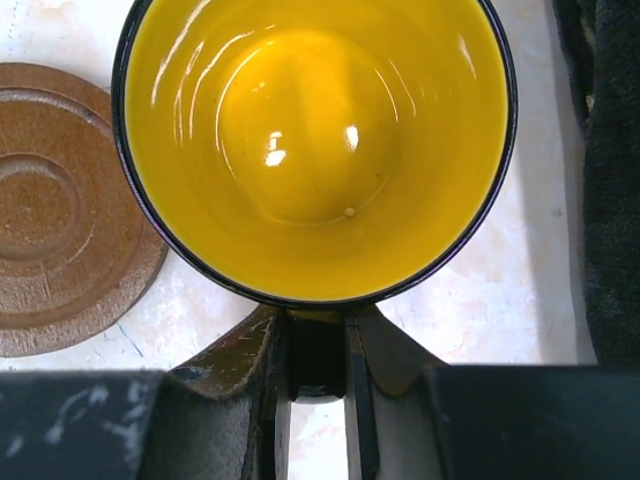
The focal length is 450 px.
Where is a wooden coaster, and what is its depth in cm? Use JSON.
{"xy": [61, 248], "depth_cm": 17.1}
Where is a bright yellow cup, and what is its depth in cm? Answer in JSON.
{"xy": [315, 97], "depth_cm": 13.4}
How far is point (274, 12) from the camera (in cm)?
12.0
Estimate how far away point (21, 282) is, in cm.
16.9
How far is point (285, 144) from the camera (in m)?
0.135
